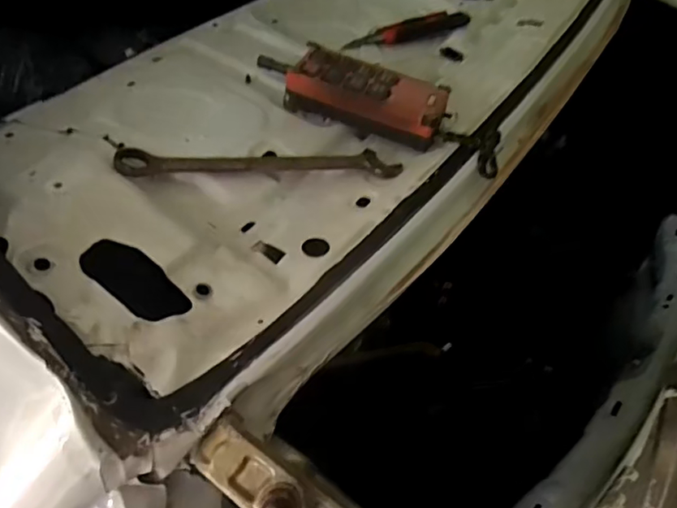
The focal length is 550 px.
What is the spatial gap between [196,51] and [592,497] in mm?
739

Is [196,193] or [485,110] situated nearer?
[196,193]

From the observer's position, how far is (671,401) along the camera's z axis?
1036 millimetres

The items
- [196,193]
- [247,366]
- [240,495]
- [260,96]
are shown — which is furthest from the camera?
[260,96]

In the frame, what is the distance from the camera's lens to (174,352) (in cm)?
39.3

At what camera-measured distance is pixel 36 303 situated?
0.370 m

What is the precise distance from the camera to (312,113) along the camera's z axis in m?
0.595

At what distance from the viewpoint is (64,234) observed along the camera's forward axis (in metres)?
0.418

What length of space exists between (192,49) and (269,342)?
40.4 cm

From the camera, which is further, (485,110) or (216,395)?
(485,110)

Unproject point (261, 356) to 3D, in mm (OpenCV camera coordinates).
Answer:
(-55, 74, 405)

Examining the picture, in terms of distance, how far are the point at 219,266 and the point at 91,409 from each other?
5.55 inches

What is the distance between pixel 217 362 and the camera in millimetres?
406

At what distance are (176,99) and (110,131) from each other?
7.8 cm

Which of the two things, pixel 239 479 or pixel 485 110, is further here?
pixel 485 110

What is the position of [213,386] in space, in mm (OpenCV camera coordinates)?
(-88, 93, 393)

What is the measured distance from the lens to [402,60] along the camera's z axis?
71.3 centimetres

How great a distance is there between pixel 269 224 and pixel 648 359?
65.5cm

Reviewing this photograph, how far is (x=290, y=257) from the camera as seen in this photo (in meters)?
0.477

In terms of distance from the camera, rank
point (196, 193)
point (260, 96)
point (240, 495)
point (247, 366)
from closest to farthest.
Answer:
point (240, 495), point (247, 366), point (196, 193), point (260, 96)

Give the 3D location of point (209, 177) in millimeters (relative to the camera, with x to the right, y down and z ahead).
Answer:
(-113, -67, 497)

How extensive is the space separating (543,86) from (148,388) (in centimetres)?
55.1

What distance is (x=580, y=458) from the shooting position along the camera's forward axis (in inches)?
28.49
